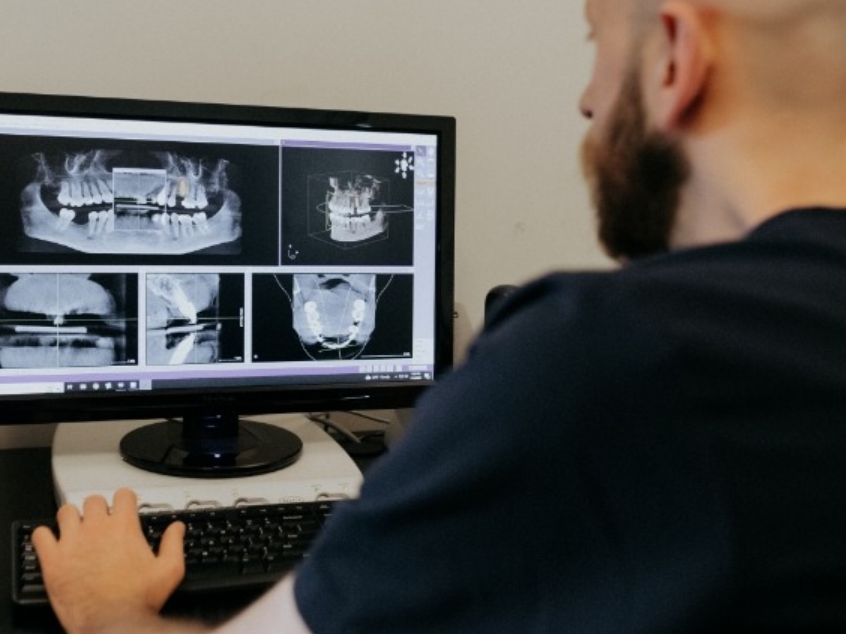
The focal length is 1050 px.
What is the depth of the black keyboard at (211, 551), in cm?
101.6
